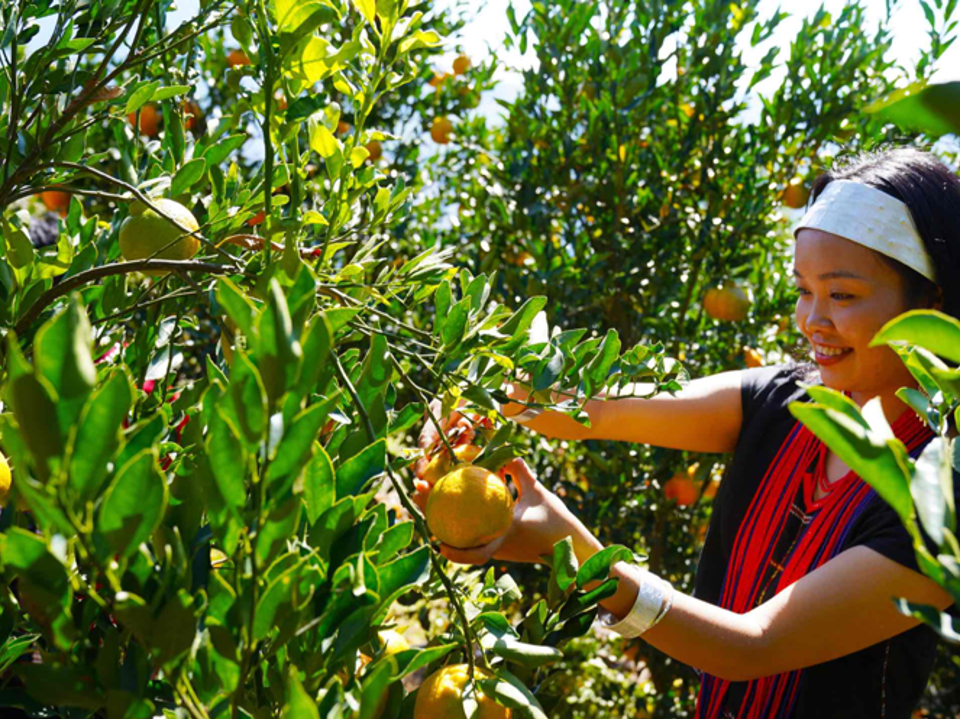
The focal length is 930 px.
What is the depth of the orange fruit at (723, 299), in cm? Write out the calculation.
Endpoints: (702, 301), (751, 301)
Physical span ~ 13.0 cm
Apparent span = 751 - 702 = 49 px
Distance from the camera = focal length * physical span / apparent span = 930 * 13.0 / 49 = 246.7 cm
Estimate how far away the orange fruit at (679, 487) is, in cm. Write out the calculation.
Endpoints: (663, 488), (700, 488)
Physical span ~ 10.0 cm
Apparent span = 700 - 663 = 37 px
Distance from the camera = focal length * physical span / apparent span = 930 * 10.0 / 37 = 251.4 cm
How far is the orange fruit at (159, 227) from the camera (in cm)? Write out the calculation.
Endpoints: (120, 228), (199, 228)
Physical span ~ 7.7 cm
Apparent span = 199 - 120 = 79 px
Distance from the camera = focal length * physical span / apparent span = 930 * 7.7 / 79 = 90.6 cm
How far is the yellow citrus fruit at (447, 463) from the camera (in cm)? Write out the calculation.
Endpoints: (419, 478), (476, 445)
Physical span ~ 7.8 cm
Apparent span = sqrt((476 - 419)**2 + (478 - 445)**2) = 66 px
Distance from the camera = focal length * physical span / apparent span = 930 * 7.8 / 66 = 109.9 cm
